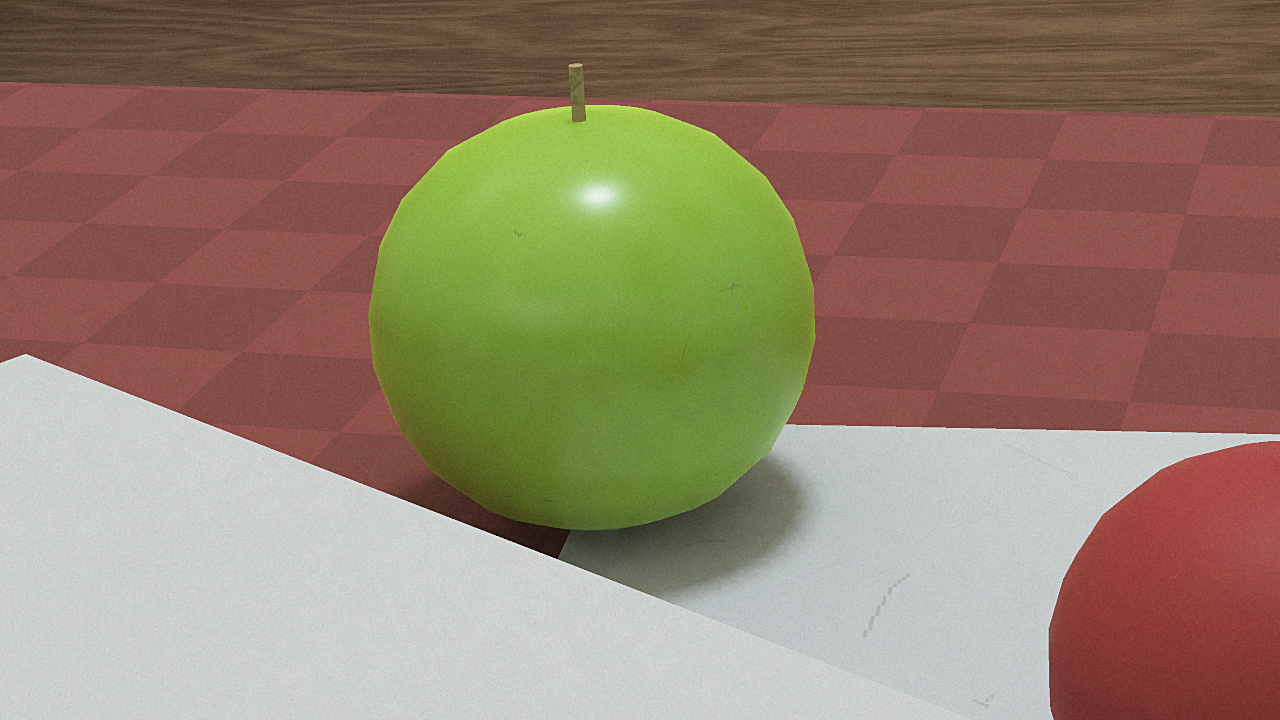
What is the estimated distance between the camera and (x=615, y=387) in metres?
0.466

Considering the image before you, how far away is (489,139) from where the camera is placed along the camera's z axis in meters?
0.491

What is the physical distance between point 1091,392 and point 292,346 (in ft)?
0.585

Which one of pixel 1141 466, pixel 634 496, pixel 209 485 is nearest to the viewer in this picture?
pixel 209 485

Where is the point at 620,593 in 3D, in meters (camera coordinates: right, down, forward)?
(-0.003, 0.031, 0.365)

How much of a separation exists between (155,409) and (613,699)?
126 millimetres

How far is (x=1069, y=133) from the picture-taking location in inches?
28.59

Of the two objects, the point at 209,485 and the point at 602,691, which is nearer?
the point at 602,691

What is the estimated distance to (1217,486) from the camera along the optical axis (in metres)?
0.370

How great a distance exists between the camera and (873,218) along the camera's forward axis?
67.1 cm

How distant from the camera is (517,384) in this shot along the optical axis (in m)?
0.468

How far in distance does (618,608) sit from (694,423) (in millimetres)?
115

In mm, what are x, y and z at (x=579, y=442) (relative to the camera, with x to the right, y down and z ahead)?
(-10, 14, 471)

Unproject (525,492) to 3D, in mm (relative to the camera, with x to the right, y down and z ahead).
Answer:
(-20, 23, 481)

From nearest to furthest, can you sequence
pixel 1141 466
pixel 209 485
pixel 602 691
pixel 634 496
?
pixel 602 691, pixel 209 485, pixel 634 496, pixel 1141 466

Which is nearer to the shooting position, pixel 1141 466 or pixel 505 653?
pixel 505 653

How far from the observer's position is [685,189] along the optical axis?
1.560 feet

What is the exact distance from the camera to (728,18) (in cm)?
314.5

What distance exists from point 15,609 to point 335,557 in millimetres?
44

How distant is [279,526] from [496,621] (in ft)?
0.153

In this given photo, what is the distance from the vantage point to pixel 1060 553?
48.8 cm

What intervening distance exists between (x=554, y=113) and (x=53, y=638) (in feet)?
0.557

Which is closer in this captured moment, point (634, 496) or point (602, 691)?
point (602, 691)
